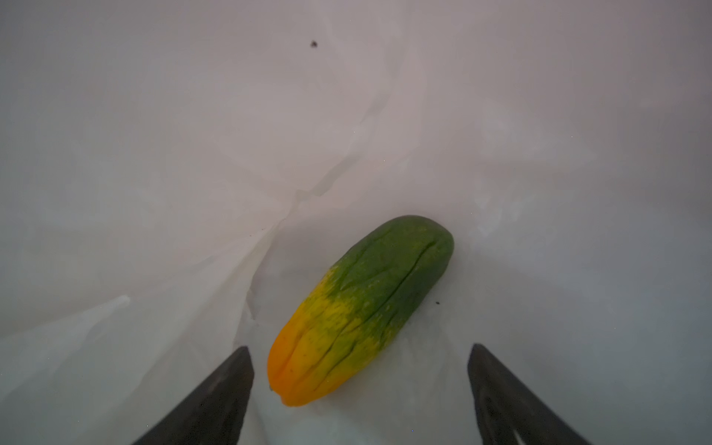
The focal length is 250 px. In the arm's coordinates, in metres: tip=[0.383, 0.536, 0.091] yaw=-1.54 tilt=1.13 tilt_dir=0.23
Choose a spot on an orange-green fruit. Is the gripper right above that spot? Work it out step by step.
Orange-green fruit: at (372, 289)
Spot straight below the gripper: (398, 377)
Gap right in the image ~ -0.002 m
Gap up in the image ~ 0.035 m
Image right, in the arm's axes = (cos(yaw), sin(yaw)) = (cos(-1.54), sin(-1.54)) = (0.031, -1.000)
Image up, in the arm's axes = (-sin(yaw), cos(yaw)) = (1.000, 0.031)
Move = gap right * image right + gap up * image up = -0.002 * (0.031, -1.000) + 0.035 * (1.000, 0.031) = (0.035, 0.003) m
Goal = tip + move = (0.383, 0.536) + (0.035, 0.003) = (0.418, 0.539) m
Distance to move = sqrt(0.035**2 + 0.003**2) = 0.035 m
Lined up (within 0.02 m)? 0.035 >= 0.02, so no
